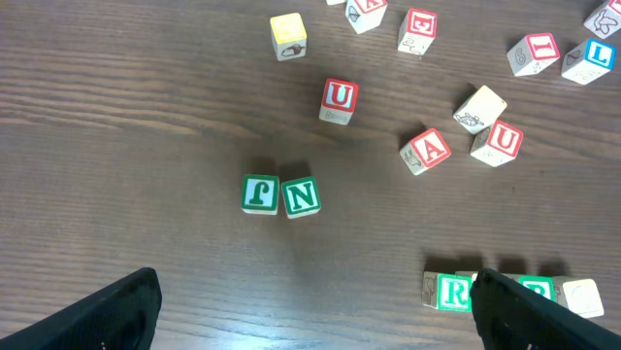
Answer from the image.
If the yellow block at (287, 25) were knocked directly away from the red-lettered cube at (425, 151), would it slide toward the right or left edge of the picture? left
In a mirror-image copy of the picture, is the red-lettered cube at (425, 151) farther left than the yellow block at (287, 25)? yes
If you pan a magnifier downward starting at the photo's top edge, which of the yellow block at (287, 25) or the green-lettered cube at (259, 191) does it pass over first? the yellow block
